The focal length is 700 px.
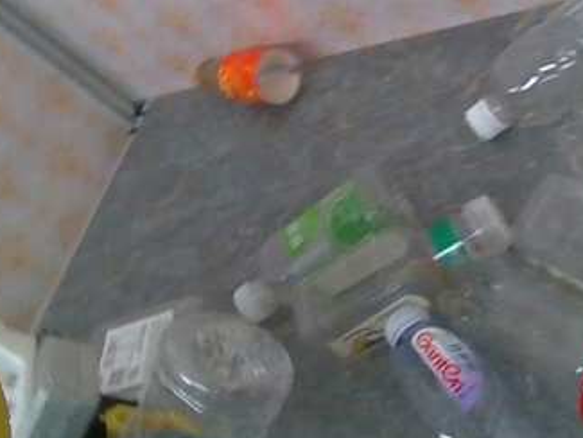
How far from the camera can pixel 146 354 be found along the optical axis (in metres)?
0.62

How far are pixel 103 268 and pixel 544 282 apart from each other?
55.5 cm

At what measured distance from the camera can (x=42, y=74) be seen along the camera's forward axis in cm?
95.1

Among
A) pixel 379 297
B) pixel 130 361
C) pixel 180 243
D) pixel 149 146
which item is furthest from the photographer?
pixel 149 146

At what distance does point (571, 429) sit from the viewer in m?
0.41

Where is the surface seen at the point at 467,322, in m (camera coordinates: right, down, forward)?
(0.110, 0.064, 0.439)

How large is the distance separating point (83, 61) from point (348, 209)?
0.58 meters

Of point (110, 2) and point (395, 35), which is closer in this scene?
point (395, 35)

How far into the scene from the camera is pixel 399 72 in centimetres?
67.1

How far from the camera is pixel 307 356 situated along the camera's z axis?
570mm

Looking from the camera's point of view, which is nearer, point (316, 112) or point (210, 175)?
point (316, 112)

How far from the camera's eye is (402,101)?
0.65m

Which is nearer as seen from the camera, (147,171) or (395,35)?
(395,35)

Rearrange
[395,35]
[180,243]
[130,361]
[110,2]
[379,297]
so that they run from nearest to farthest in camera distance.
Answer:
[379,297]
[130,361]
[395,35]
[180,243]
[110,2]

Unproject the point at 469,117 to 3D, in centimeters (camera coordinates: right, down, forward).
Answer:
(14.1, -8.0, 54.3)

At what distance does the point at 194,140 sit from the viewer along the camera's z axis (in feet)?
2.77

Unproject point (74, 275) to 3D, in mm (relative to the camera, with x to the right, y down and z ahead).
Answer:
(-254, 64, 864)

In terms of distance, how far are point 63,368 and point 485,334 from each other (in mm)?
247

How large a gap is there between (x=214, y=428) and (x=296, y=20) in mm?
515

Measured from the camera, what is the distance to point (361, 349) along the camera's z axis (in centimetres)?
51.4

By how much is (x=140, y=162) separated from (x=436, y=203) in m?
0.46

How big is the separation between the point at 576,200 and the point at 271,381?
8.49 inches

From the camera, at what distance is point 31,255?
946 millimetres
